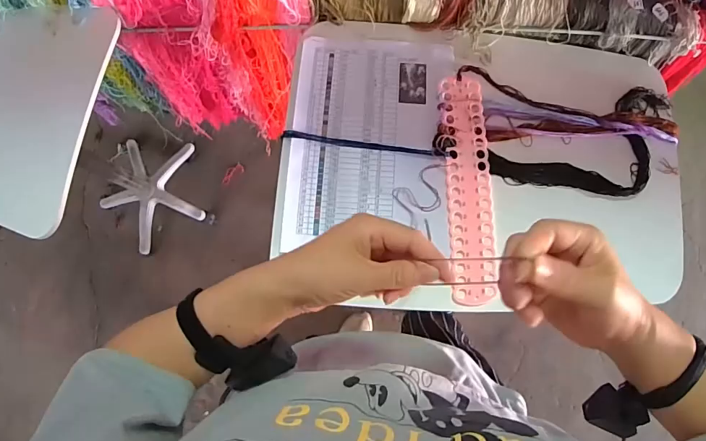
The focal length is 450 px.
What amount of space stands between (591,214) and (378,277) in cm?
37.1

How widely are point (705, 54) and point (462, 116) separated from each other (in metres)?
0.47

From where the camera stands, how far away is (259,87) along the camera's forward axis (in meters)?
0.78

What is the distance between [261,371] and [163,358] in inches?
3.47

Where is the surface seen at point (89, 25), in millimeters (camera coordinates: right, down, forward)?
(-415, -286, 555)

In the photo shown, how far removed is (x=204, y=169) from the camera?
1.43 m

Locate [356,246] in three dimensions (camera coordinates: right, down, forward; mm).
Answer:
(2, 20, 336)

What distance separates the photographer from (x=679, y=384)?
0.27m

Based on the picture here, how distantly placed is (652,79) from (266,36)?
0.63 m

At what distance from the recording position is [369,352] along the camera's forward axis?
0.49 meters

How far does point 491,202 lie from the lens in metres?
0.55

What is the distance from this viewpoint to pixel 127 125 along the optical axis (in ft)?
4.63

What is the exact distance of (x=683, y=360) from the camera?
0.885 ft

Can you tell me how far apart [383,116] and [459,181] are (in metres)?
0.13

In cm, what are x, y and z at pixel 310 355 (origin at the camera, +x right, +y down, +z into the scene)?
(-4.9, 16.0, 50.7)

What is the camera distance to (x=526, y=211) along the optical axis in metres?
0.55

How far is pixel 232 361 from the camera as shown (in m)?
0.37
